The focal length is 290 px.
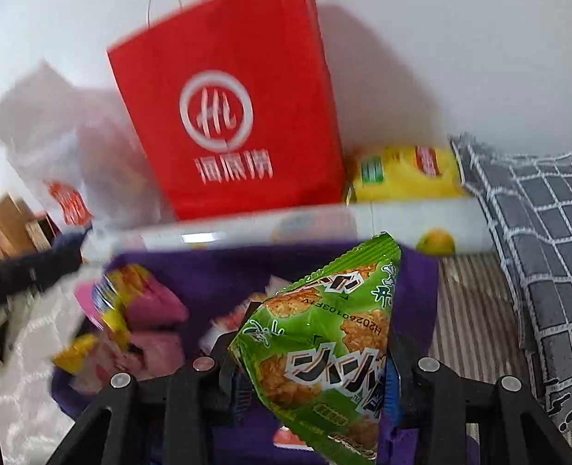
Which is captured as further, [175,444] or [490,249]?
[490,249]

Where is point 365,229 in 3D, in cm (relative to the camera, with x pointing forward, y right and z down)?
(25.8, 7.4, -0.3)

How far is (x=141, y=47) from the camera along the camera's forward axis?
8.77 inches

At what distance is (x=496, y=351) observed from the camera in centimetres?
17.0

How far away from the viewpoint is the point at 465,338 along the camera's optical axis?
0.19 metres

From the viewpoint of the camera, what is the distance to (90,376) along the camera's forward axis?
17.1 cm

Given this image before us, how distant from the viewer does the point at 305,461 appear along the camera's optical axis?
148 mm

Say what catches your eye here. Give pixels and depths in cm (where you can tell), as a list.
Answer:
- green rice-cracker packet (329,348): 8.4 cm
- grey checked cushion (564,271)
- yellow chip bag (403,173): 30.4 cm
- purple cloth (228,266): 28.9 cm

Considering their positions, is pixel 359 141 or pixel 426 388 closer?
pixel 426 388

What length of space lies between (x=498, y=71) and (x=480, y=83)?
35 mm

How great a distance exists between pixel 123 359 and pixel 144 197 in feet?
0.80

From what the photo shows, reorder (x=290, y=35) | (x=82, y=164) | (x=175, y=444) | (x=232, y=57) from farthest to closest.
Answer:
1. (x=82, y=164)
2. (x=232, y=57)
3. (x=290, y=35)
4. (x=175, y=444)

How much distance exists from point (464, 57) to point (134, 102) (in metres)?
0.40

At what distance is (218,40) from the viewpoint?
0.21 m

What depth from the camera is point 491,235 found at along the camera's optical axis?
22.2 centimetres

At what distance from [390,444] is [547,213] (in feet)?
0.87

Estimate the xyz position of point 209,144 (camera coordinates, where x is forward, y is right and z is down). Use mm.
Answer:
(293, -84, -95)

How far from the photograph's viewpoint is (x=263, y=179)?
0.30 metres
